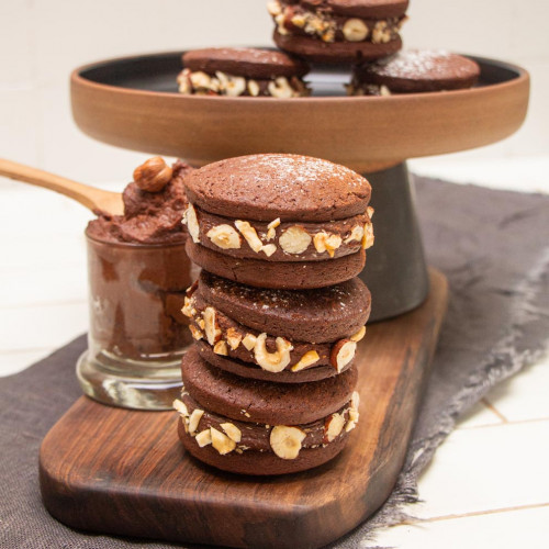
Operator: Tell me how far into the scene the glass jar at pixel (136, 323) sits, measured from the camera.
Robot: ~54.9 centimetres
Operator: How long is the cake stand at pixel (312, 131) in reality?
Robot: ~19.1 centimetres
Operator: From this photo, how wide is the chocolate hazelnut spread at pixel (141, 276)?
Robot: ~4.2 centimetres
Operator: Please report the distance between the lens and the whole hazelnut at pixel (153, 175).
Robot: ~53.9 centimetres
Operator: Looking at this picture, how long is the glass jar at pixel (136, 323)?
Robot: ~6.6 centimetres
